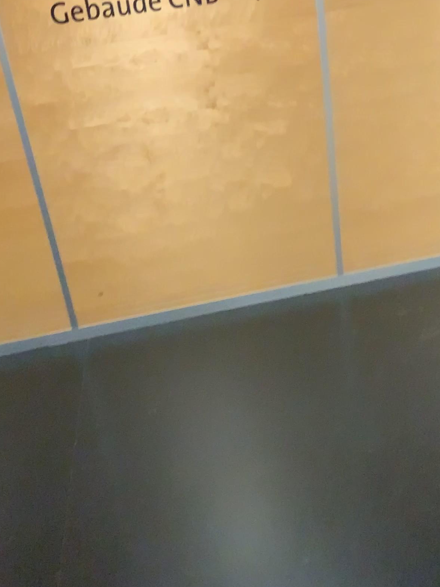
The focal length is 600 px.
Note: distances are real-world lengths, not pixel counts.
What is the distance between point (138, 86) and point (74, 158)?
52 centimetres

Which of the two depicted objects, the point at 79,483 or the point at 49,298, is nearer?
the point at 79,483

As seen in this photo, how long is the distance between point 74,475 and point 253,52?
226 centimetres

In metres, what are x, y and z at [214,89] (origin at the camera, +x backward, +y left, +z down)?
(-3.17, 0.03, -1.10)

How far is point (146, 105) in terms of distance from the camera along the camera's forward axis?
315 cm

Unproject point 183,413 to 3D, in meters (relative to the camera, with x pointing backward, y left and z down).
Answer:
(-2.58, 0.16, 0.52)

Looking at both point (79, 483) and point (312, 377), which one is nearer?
point (79, 483)

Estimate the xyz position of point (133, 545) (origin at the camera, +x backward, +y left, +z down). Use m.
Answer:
(-1.93, 0.28, 0.80)

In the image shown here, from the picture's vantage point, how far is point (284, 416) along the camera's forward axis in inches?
96.0

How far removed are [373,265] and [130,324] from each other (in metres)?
1.53

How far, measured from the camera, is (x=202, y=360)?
9.84 feet

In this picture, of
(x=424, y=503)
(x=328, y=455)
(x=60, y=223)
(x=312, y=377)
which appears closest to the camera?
(x=424, y=503)

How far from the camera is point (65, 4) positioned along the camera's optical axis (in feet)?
9.56

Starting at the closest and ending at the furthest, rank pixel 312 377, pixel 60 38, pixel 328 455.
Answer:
pixel 328 455, pixel 312 377, pixel 60 38

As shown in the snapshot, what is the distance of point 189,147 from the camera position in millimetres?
3266

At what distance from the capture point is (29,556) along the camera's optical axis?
1.95 metres

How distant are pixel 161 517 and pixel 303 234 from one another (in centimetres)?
200

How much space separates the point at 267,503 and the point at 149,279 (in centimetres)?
178

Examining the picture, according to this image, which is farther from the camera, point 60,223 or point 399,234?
point 399,234

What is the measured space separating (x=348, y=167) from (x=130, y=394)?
1.80 metres

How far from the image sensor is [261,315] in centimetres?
341

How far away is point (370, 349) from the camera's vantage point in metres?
2.84

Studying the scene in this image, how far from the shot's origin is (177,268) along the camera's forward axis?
350 cm
